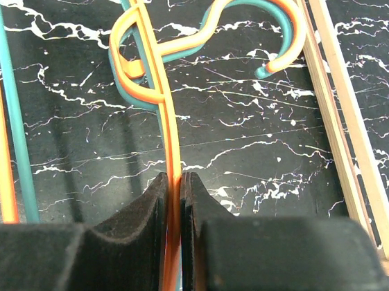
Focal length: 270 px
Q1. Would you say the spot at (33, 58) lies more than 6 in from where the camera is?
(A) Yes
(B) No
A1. A

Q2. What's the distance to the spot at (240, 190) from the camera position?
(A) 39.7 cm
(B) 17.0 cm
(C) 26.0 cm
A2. C

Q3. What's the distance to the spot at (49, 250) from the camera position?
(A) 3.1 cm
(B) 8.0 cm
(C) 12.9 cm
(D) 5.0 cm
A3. A

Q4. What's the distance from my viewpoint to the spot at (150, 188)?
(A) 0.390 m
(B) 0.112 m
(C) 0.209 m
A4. B

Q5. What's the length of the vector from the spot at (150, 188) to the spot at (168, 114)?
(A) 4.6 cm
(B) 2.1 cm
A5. A

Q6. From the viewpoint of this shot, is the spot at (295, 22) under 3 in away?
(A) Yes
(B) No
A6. B

